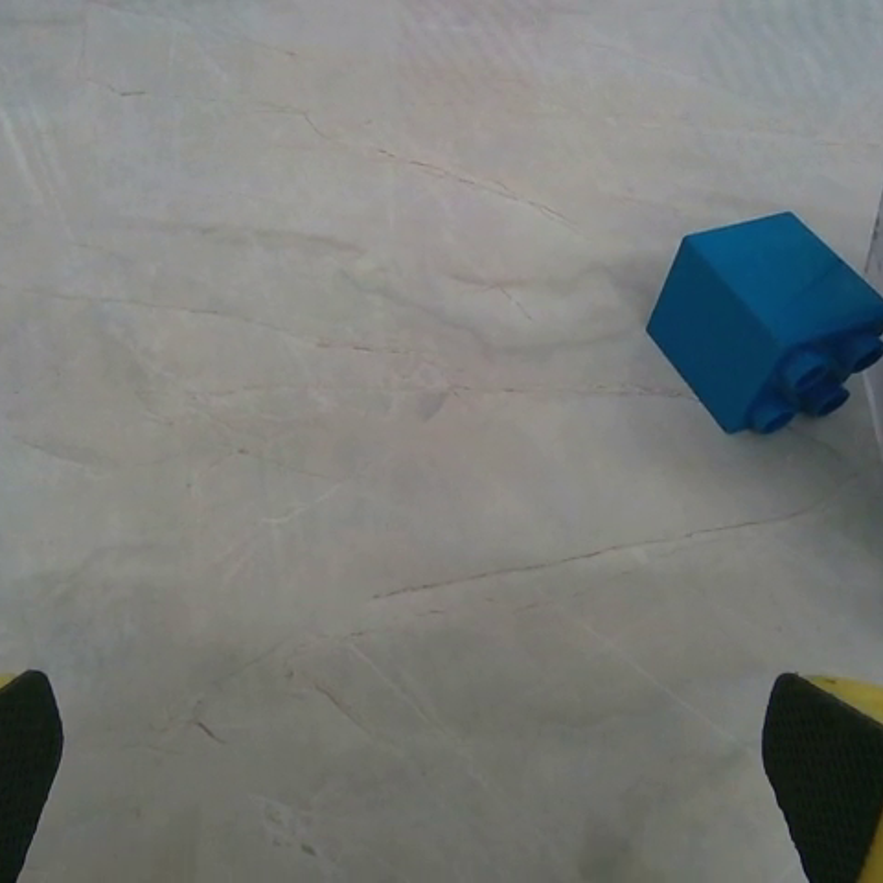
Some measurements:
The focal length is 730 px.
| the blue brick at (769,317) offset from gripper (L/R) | 8 cm to the right |
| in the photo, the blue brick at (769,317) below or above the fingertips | above |
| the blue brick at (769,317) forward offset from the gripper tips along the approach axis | 8 cm |
